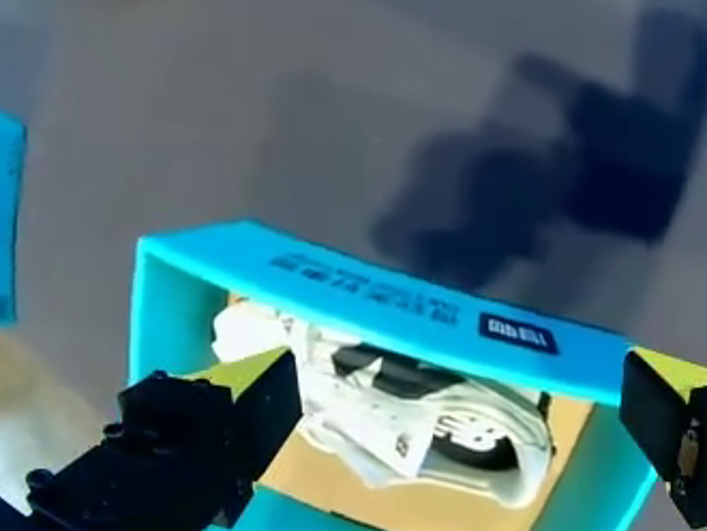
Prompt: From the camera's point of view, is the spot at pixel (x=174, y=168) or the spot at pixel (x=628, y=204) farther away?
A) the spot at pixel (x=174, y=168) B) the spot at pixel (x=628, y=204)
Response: A

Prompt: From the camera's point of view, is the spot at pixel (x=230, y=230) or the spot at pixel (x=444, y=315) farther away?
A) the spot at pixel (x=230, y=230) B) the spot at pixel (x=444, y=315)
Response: A

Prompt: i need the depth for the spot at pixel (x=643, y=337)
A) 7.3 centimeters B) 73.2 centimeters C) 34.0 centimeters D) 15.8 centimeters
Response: C

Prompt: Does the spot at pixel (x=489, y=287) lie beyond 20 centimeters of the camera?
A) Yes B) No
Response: A

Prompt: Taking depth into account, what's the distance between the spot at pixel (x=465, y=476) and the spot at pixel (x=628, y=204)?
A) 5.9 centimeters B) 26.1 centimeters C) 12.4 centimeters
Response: B

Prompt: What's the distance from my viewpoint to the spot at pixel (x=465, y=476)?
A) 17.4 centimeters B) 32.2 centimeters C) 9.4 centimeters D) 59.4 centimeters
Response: B

